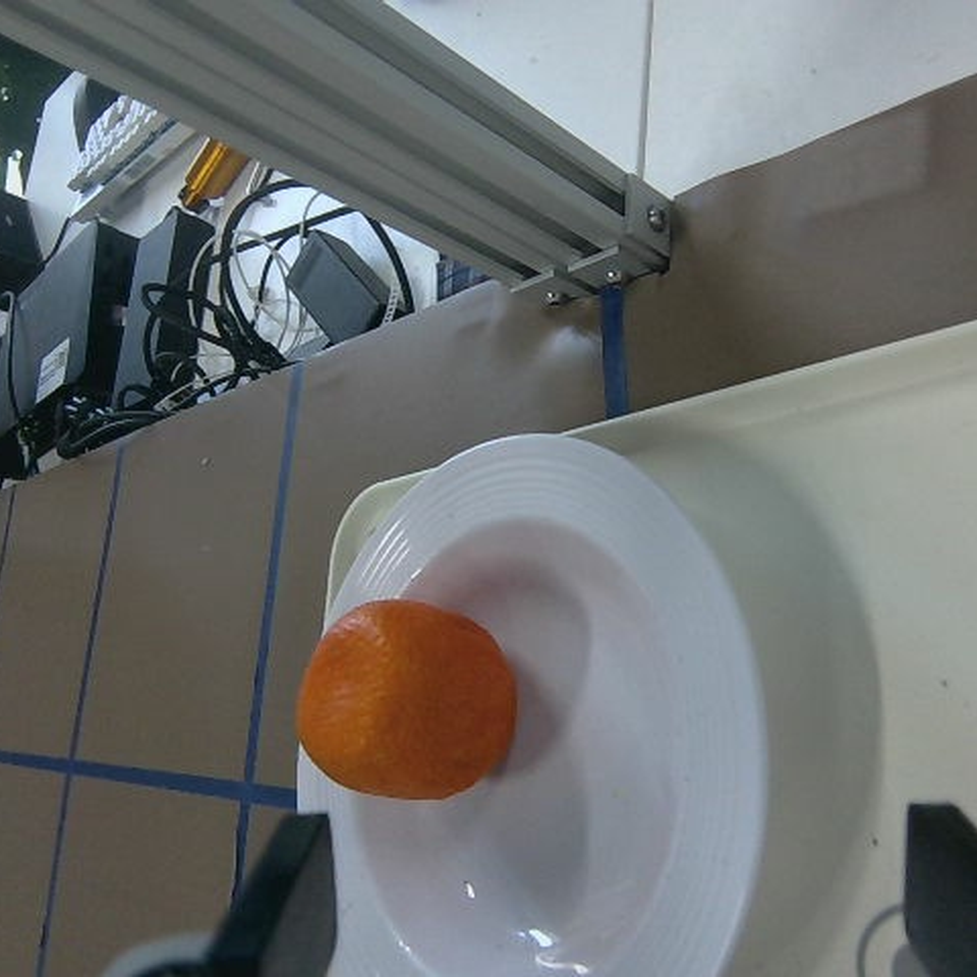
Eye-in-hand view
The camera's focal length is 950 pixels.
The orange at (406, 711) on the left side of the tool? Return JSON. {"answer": true}
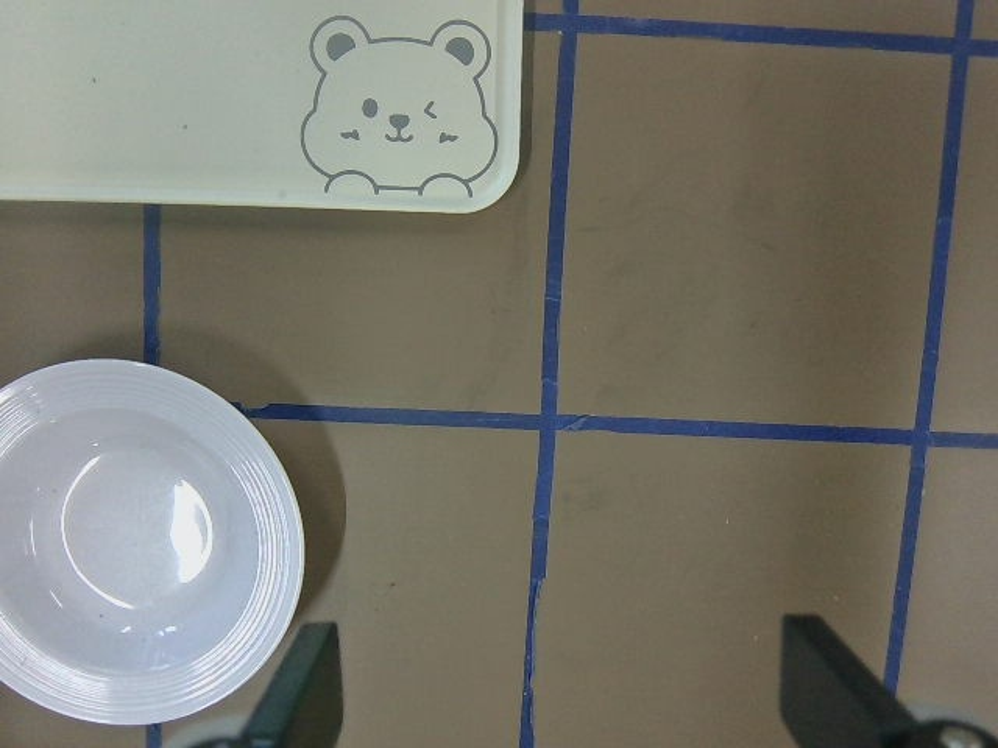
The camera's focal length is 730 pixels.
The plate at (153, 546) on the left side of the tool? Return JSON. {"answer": true}
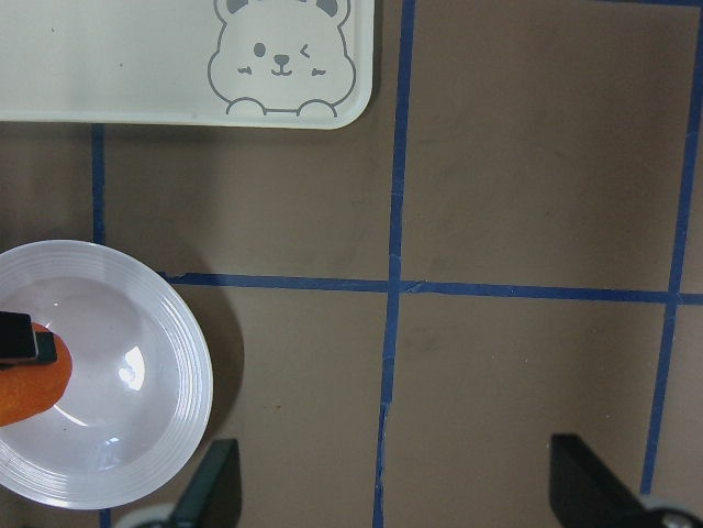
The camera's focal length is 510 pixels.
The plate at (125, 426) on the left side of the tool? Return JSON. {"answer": true}
